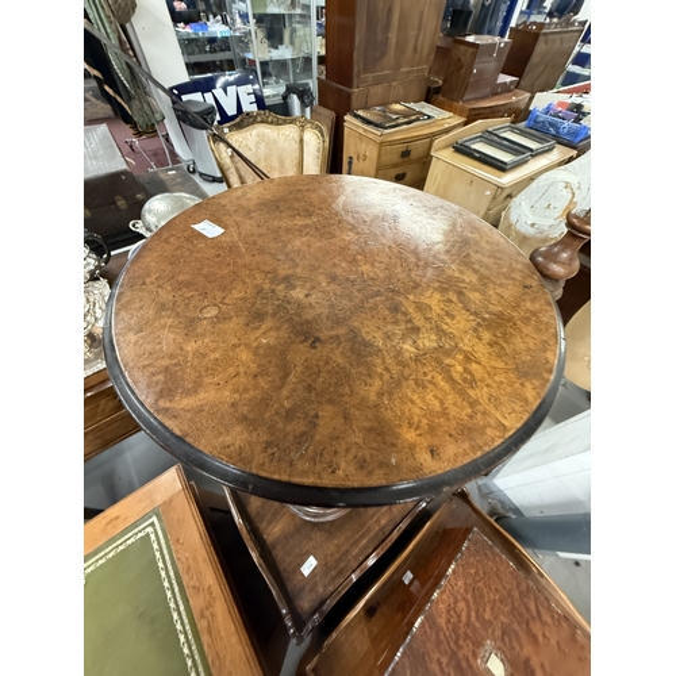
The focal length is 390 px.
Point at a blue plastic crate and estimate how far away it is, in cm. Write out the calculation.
Position in the image: (556, 125)
Edge pixels: (529, 115), (587, 135)
Apparent size = sqrt((587 - 529)**2 + (135 - 115)**2) = 61 px
Physical size ~ 35.4 cm
Distance from the camera = focal length * physical size / apparent size = 390 * 35.4 / 61 = 226.3 cm
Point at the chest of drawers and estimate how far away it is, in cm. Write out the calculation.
Position in the image: (483, 176)
Edge pixels: (427, 176), (576, 153)
Apparent size = sqrt((576 - 427)**2 + (176 - 153)**2) = 151 px
Physical size ~ 77.6 cm
Distance from the camera = focal length * physical size / apparent size = 390 * 77.6 / 151 = 200.4 cm
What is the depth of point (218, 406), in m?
0.713
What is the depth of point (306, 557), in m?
1.111
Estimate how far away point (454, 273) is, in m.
0.948
